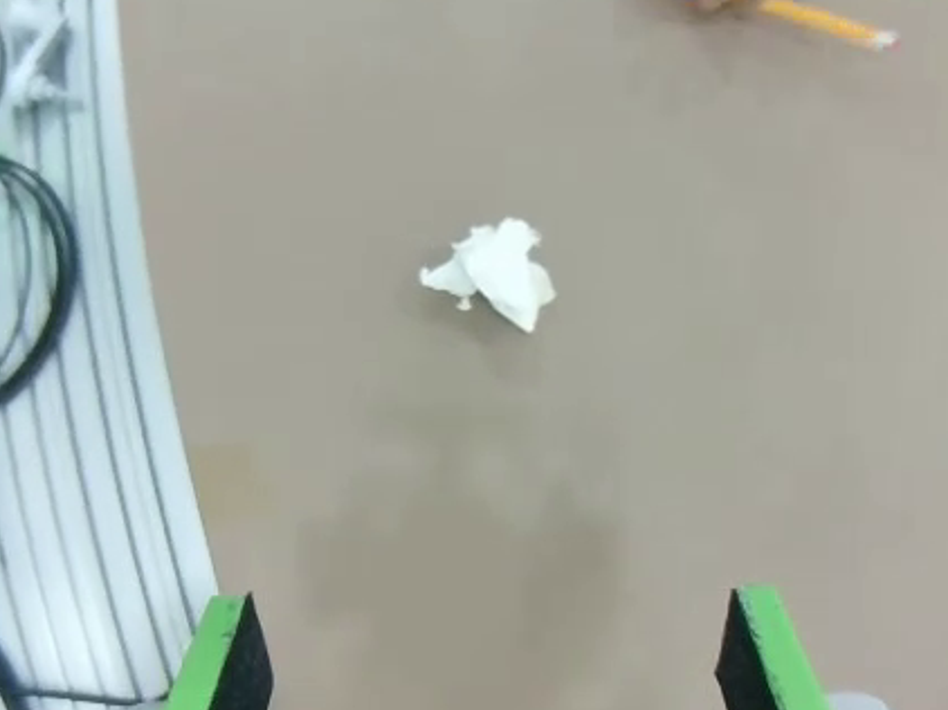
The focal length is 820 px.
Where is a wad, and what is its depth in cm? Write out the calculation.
Pixel: (493, 272)
Opposite edges: (456, 242), (549, 301)
Size in pixels = √((549 - 456)² + (301 - 242)²) = 110 px
True size ≈ 6.0 cm
Distance = focal length · true size / size in pixels = 820 · 6.0 / 110 = 44.7 cm
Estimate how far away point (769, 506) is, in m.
0.44
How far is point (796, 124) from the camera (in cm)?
47.7
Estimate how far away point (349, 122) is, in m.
0.46
